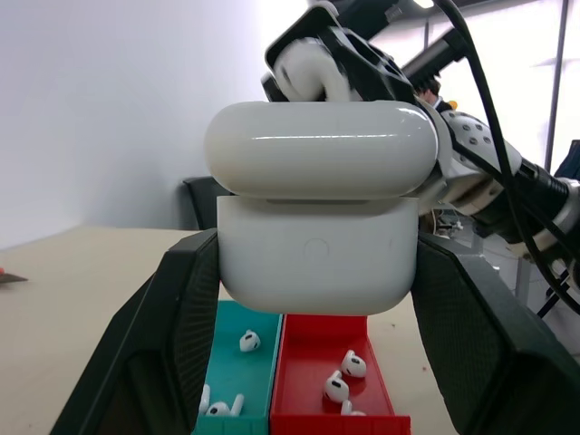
Prompt: How far away from the viewer does pixel (322,205) sit?
Response: 87 mm

Prompt: At which pixel can you see any case, and how far away, in mm?
Response: (317,231), 86 mm

Prompt: Say the depth of pixel (369,306).
Response: 88 mm

